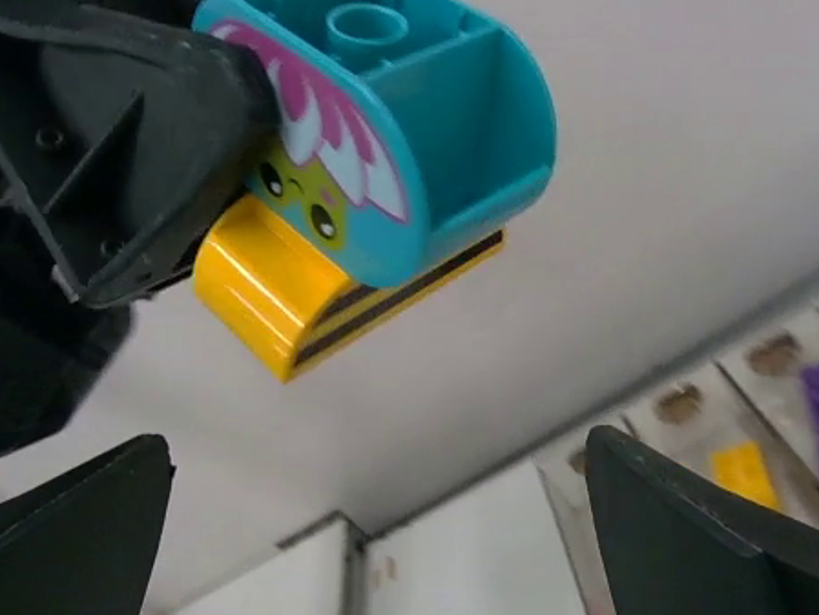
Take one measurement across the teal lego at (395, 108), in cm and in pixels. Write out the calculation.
Actual size ≈ 5.0 cm
Endpoints: (267, 154), (535, 60)
Size in the image = √((535 - 267)² + (154 - 60)²) = 284 px
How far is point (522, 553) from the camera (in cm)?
60.6
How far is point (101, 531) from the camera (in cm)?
11.4
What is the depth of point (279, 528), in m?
0.828
